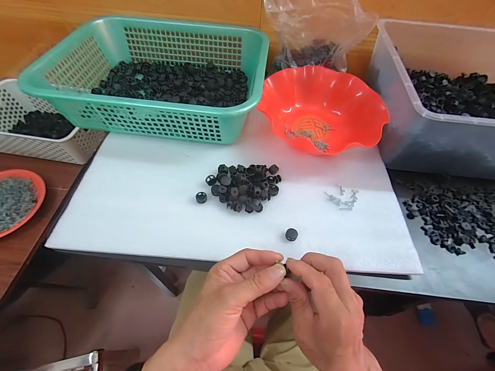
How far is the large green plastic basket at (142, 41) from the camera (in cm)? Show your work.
Opposite edges: (18, 76), (259, 101)
Actual size ≈ 48.3 cm
Size in pixels = √((259 - 18)² + (101 - 76)²) = 242 px
Focal length ≈ 240 px
Depth = focal length · actual size / size in pixels = 240 · 48.3 / 242 = 47.9 cm
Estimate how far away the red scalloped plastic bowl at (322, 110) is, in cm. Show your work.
Opposite edges: (263, 86), (389, 120)
Actual size ≈ 25.6 cm
Size in pixels = √((389 - 263)² + (120 - 86)²) = 131 px
Depth = focal length · actual size / size in pixels = 240 · 25.6 / 131 = 46.9 cm
